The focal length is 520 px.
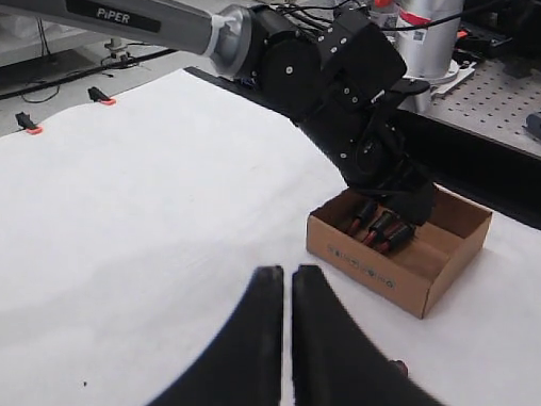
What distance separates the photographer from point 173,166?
2.349 ft

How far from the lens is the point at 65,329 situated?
51.3 cm

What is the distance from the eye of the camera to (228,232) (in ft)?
2.01

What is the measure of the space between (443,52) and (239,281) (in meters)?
0.48

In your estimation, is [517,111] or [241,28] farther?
[517,111]

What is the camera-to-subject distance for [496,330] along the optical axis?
0.51 meters

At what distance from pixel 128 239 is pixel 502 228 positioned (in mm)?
440

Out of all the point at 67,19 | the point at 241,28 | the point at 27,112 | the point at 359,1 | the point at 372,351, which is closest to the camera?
the point at 372,351

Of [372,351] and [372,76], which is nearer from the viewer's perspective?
[372,351]

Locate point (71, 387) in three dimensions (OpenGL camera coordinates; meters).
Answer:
(-0.170, -0.157, -0.467)

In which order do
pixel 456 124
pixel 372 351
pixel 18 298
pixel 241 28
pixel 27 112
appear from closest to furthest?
pixel 372 351 → pixel 241 28 → pixel 18 298 → pixel 456 124 → pixel 27 112

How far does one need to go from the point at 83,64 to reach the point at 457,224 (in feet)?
8.09

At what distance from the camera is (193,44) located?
1.343ft

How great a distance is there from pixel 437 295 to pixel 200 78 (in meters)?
0.59

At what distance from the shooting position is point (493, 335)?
50.4cm

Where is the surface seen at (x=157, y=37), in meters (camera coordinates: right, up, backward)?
(-0.087, 0.127, -0.394)

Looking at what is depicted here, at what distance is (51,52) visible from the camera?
98.06 inches

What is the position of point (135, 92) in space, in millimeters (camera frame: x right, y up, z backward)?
(-230, 189, -881)

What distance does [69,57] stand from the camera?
2.71m

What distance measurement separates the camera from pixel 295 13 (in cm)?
101.3

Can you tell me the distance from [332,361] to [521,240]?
0.59 metres

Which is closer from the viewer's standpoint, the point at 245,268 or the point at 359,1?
the point at 245,268

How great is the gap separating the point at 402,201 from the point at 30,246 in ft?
1.35
